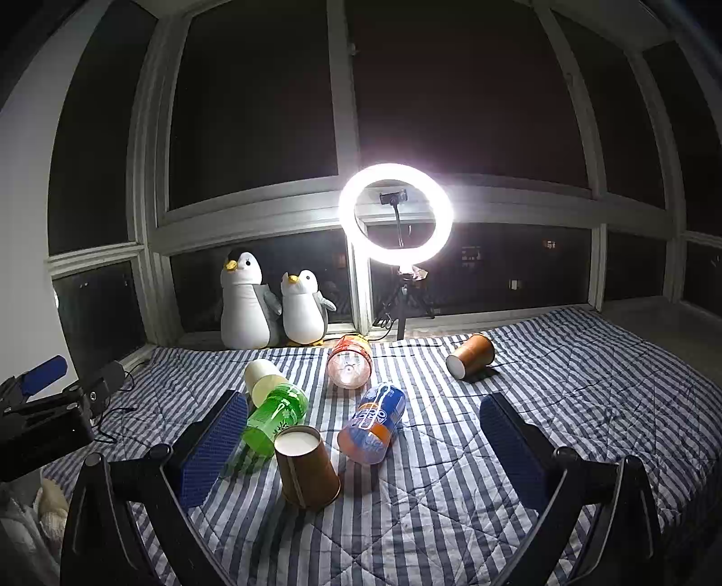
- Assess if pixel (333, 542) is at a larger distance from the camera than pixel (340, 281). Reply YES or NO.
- NO
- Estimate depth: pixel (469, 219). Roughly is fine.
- around 29 inches
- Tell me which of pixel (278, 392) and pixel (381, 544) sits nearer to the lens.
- pixel (381, 544)
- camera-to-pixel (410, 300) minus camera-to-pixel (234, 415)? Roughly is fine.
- around 30 inches
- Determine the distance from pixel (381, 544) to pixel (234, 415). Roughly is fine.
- around 10 inches
